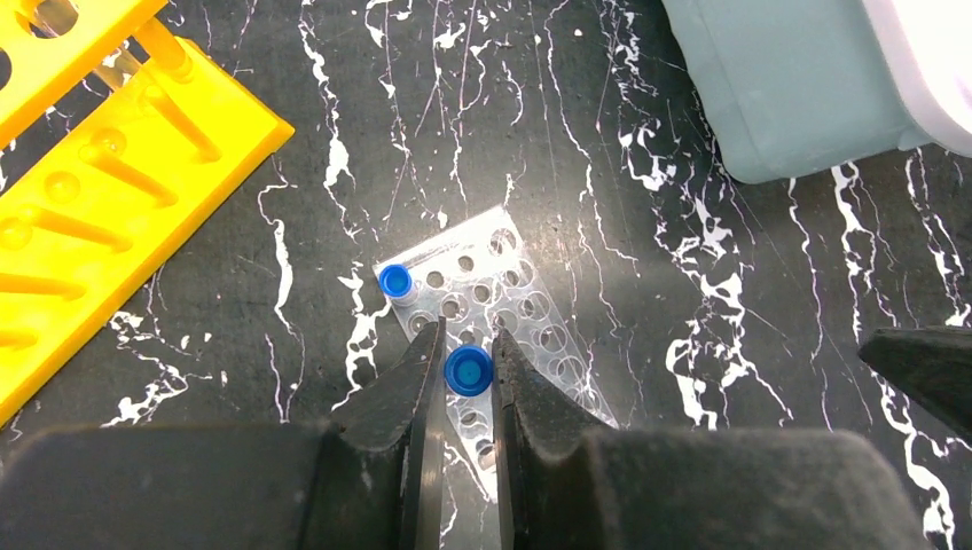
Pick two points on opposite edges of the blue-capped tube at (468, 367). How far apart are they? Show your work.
Physical size ≈ 1.4 cm
Endpoints: (468, 345), (468, 397)
Apparent size = 397 - 345 = 52 px
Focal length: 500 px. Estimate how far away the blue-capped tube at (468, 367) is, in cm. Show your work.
Depth = focal length · physical size / apparent size = 500 · 1.4 / 52 = 13.5 cm
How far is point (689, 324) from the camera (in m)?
0.30
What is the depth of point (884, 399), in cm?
31.3
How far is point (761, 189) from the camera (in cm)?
31.4
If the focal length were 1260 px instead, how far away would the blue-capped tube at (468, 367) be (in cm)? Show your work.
Depth = focal length · physical size / apparent size = 1260 · 1.4 / 52 = 33.9 cm
